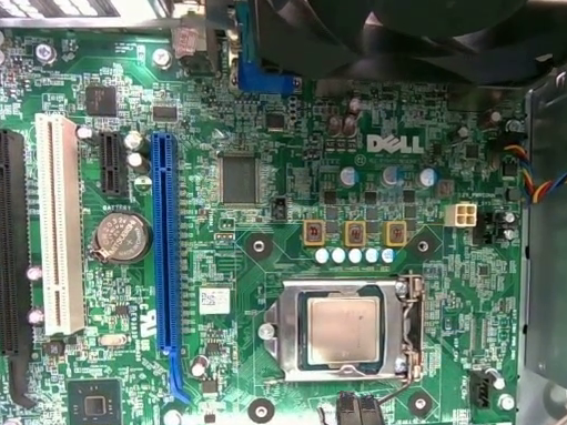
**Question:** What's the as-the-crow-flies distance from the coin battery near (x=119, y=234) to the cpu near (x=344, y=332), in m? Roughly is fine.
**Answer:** I get 0.10 m.

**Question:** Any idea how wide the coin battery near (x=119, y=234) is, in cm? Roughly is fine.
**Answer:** My estimate is 2 cm.

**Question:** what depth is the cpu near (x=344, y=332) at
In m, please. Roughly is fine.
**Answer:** About 0.20 m from the camera.

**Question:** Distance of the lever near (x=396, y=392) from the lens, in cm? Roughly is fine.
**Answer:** Close to 21 cm.

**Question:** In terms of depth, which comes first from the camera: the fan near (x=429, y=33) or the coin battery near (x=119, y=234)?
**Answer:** That's the fan.

